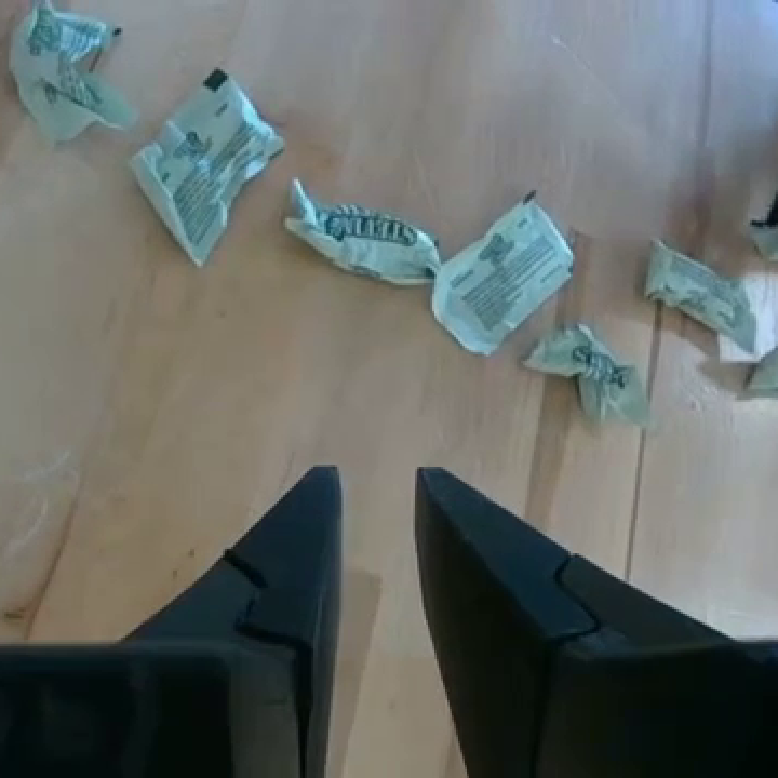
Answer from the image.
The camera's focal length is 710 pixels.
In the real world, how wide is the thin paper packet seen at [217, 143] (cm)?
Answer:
Just about 2.8 centimetres.
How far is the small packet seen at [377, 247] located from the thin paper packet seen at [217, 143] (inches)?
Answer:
Roughly 2.2 inches in a straight line.
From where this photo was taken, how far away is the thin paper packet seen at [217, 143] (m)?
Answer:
Approximately 0.204 metres.
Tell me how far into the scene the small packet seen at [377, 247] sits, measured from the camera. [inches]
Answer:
Estimated at 8.3 inches.
